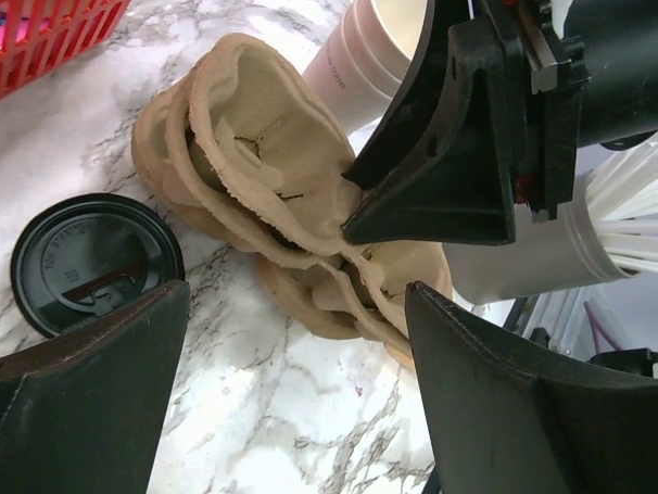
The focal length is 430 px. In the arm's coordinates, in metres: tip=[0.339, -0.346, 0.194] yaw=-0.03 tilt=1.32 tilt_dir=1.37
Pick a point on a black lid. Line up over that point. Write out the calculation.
Black lid: at (97, 250)
Going straight down, the gripper lands at: (158, 349)
Error right in the image ≈ -0.051 m
Error up in the image ≈ 0.053 m
Image right, in the arm's axes = (cos(yaw), sin(yaw)) = (cos(-0.03), sin(-0.03)) = (1.000, -0.030)
Image up, in the arm's axes = (-sin(yaw), cos(yaw)) = (0.030, 1.000)
Move = error right × image right + error up × image up = -0.051 × (1.000, -0.030) + 0.053 × (0.030, 1.000) = (-0.049, 0.055) m
Goal = tip + move = (0.339, -0.346) + (-0.049, 0.055) = (0.290, -0.291) m
Distance to move = √((-0.049)² + 0.055²) = 0.074 m
Lined up before moving (within 0.02 m)? 0.074 ≥ 0.02, so no
